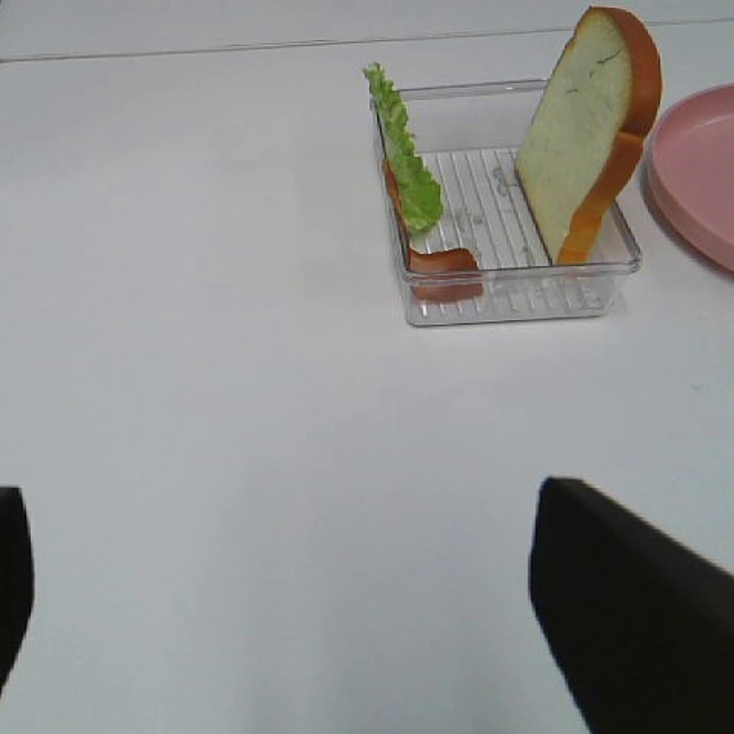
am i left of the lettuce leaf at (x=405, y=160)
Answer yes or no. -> yes
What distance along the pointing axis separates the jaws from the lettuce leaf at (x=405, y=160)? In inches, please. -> I'd say 15.3 in.
